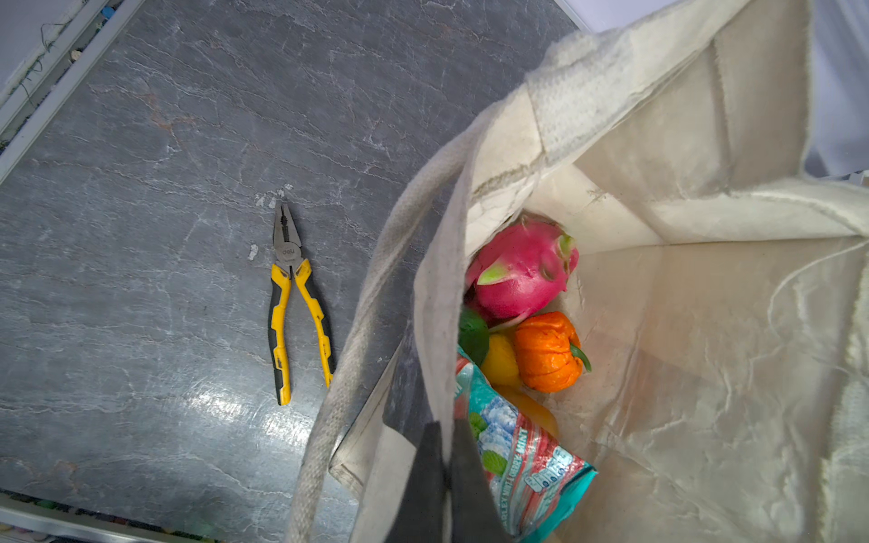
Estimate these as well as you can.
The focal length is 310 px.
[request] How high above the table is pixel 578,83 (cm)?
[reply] 26.4 cm
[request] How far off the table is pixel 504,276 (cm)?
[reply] 11.3 cm
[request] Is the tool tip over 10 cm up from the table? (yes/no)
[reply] yes
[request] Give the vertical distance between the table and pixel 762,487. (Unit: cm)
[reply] 23.6 cm
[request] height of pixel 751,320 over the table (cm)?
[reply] 22.6 cm
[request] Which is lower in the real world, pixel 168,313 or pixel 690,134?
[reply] pixel 168,313
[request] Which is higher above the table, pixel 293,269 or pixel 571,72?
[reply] pixel 571,72
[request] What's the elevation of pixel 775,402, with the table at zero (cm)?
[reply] 23.8 cm
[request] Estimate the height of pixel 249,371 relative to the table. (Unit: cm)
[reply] 0.0 cm
